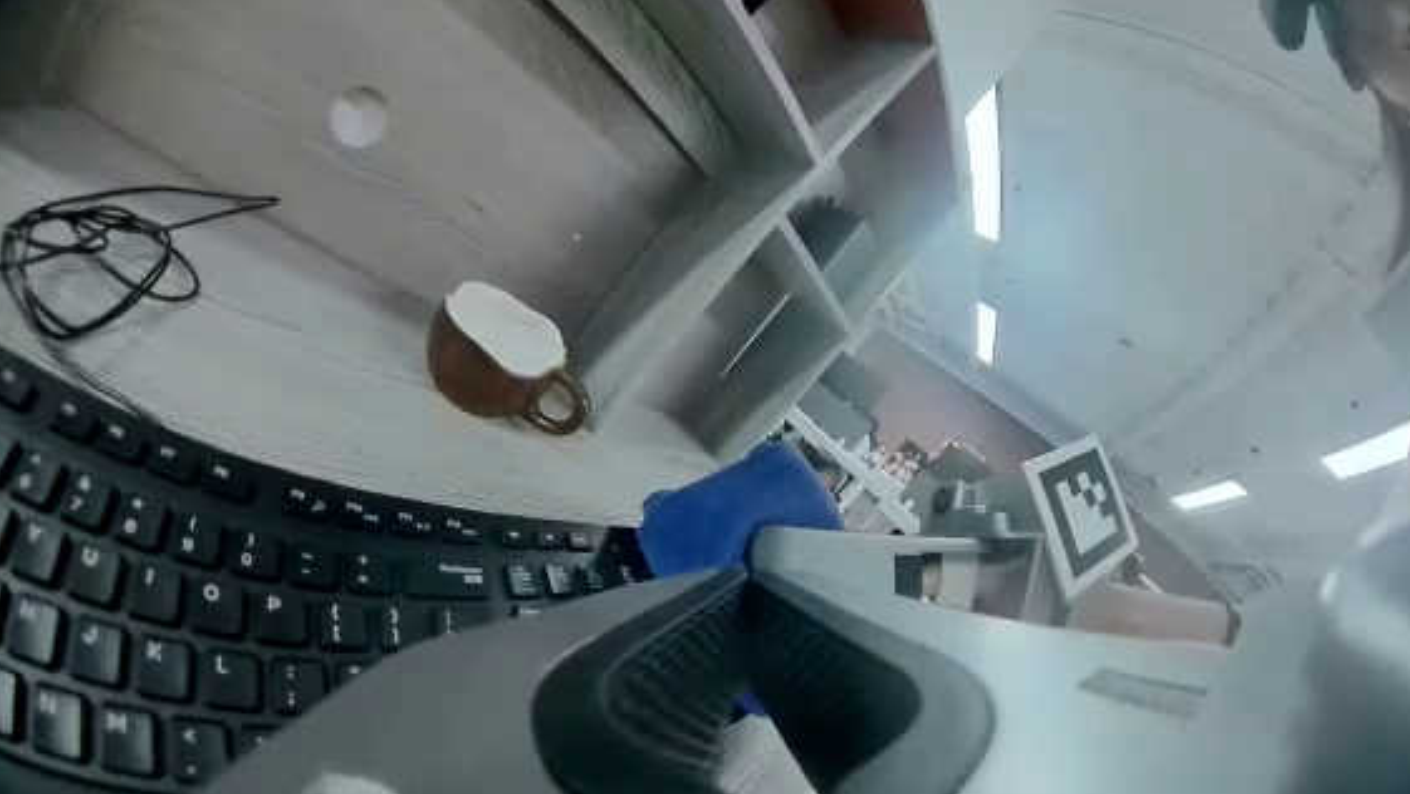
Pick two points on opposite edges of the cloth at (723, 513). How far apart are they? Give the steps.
Physical size ≈ 9.7 cm
Edges: (639, 544), (817, 480)
Size in pixels = √((817 - 639)² + (544 - 480)²) = 189 px
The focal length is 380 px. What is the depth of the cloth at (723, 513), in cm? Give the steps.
Distance from the camera = focal length · physical size / size in pixels = 380 · 9.7 / 189 = 19.5 cm
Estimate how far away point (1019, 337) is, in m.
3.585
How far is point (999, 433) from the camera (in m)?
4.602
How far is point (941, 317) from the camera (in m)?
4.631
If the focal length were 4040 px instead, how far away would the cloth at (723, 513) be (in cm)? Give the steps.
Distance from the camera = focal length · physical size / size in pixels = 4040 · 9.7 / 189 = 207.3 cm
